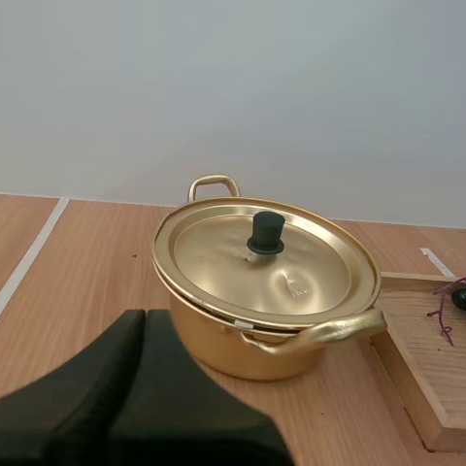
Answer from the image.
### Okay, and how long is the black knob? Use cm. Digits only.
3.2

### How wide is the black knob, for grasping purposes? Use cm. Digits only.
2.0

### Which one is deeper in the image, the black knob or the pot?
black knob

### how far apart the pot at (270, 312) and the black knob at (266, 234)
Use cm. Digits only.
6.2

